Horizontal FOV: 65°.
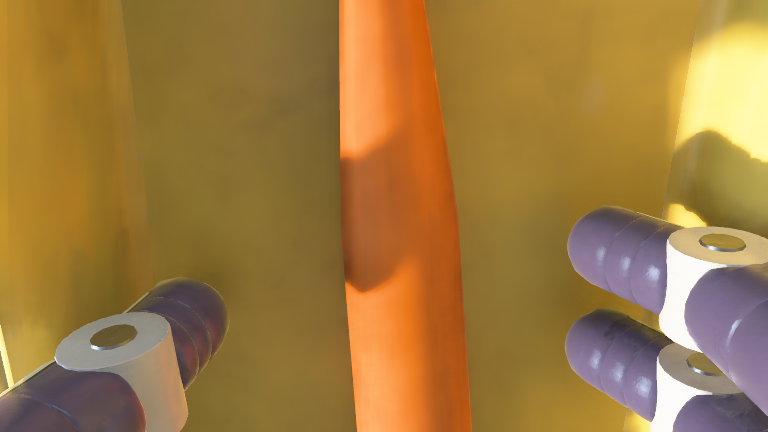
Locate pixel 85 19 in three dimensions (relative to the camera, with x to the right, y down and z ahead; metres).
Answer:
(-0.057, -0.038, 0.117)

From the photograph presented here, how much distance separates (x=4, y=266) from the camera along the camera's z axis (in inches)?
3.97

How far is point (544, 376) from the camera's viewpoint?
148 millimetres

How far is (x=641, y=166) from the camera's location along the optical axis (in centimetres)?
13.0

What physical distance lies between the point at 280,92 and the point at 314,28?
0.015 m

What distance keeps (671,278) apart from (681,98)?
1.76 inches

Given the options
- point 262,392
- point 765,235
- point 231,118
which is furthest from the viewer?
point 262,392

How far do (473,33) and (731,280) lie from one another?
0.065m

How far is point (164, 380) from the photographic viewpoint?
0.336ft

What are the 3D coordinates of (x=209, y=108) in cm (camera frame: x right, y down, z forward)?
(-3.7, -2.3, 12.8)

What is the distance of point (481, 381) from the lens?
149 millimetres

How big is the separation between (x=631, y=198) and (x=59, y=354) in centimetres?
11.5

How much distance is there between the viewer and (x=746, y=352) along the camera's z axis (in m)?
0.080

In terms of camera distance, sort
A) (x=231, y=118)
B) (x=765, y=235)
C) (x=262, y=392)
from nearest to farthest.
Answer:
(x=765, y=235) → (x=231, y=118) → (x=262, y=392)

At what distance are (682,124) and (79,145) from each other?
121 mm

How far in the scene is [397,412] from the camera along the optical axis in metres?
0.122

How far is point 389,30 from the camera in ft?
0.339

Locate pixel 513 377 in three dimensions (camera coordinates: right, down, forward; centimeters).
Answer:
(3.2, 3.9, 14.8)

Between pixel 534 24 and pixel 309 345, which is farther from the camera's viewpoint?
pixel 309 345

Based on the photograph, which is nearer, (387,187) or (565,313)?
(387,187)

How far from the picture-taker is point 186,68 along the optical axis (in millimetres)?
125

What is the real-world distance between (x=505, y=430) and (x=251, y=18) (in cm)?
11.5
